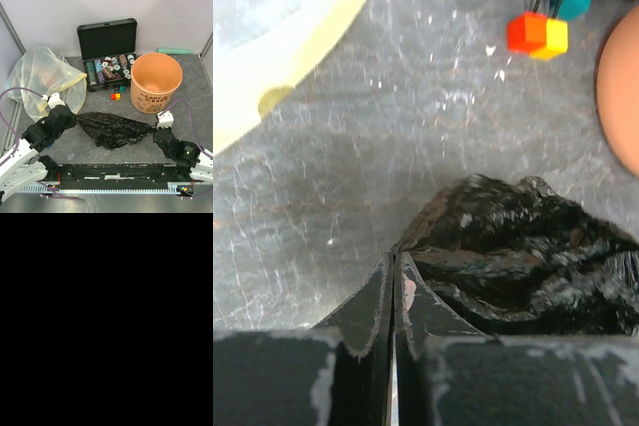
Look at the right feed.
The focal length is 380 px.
foreground pick, the spot at (620, 197) vs the spot at (264, 254):
The spot at (264, 254).
camera depth of the spot at (501, 111):
14.4 in.
the spot at (342, 125) observed depth:
11.6 in.
the spot at (353, 264) camera distance:
11.8 in.
the spot at (622, 350) vs the spot at (427, 73) nearer camera:
The spot at (622, 350).
